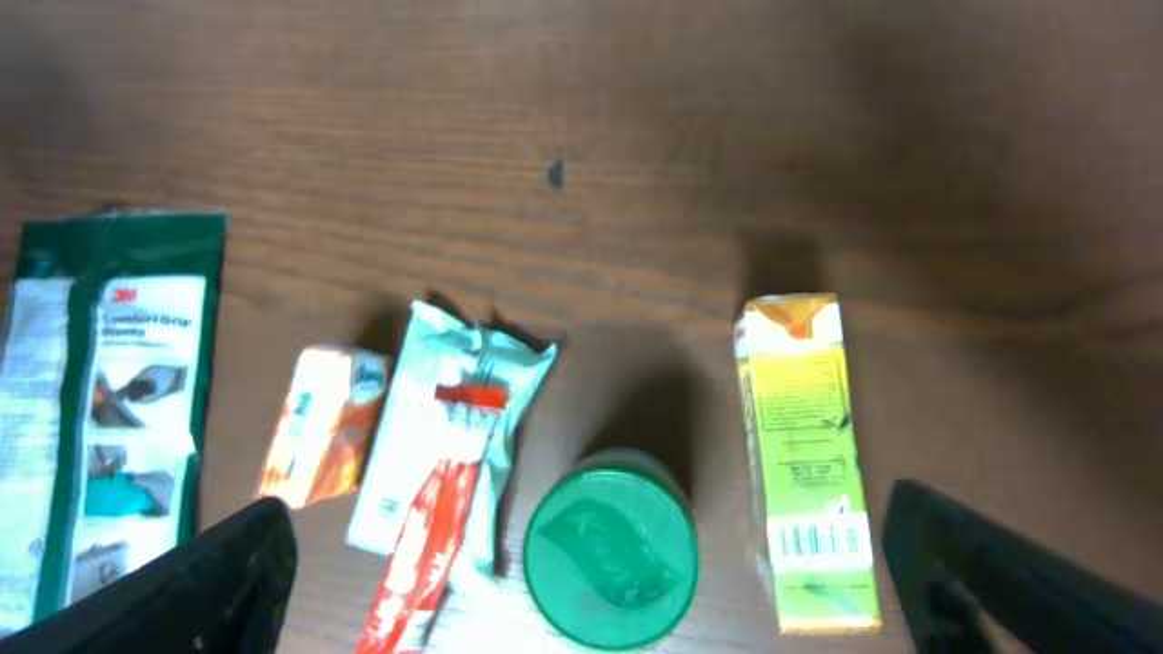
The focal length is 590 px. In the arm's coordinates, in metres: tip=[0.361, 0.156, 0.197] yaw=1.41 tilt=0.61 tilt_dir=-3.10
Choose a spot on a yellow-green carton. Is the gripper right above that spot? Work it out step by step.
Yellow-green carton: pixel (798, 453)
Spot straight below the gripper: (622, 474)
Offset right in the image ≈ 0.069 m
Offset up in the image ≈ 0.007 m
Image right, in the arm's axes = (cos(yaw), sin(yaw)) = (cos(1.41), sin(1.41)) = (0.160, 0.987)
Image up, in the arm's axes = (-sin(yaw), cos(yaw)) = (-0.987, 0.160)
Move = offset right · image right + offset up · image up = 0.069 · (0.160, 0.987) + 0.007 · (-0.987, 0.160) = (0.004, 0.069) m
Goal = tip + move = (0.361, 0.156) + (0.004, 0.069) = (0.365, 0.225) m
Length of the move = √(0.004² + 0.069²) = 0.069 m
Lined up (within 0.02 m)? 0.069 ≥ 0.02, so no
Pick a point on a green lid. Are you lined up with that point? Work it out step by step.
Green lid: pixel (611, 556)
Spot straight below the gripper: (622, 474)
Offset right in the image ≈ -0.004 m
Offset up in the image ≈ -0.029 m
Image right, in the arm's axes = (cos(yaw), sin(yaw)) = (cos(1.41), sin(1.41)) = (0.160, 0.987)
Image up, in the arm's axes = (-sin(yaw), cos(yaw)) = (-0.987, 0.160)
Move = offset right · image right + offset up · image up = -0.004 · (0.160, 0.987) + (-0.029) · (-0.987, 0.160) = (0.028, -0.009) m
Goal = tip + move = (0.361, 0.156) + (0.028, -0.009) = (0.389, 0.147) m
Length of the move = √(0.028² + (-0.009)²) = 0.029 m
Lined up (within 0.02 m)? 0.029 ≥ 0.02, so no
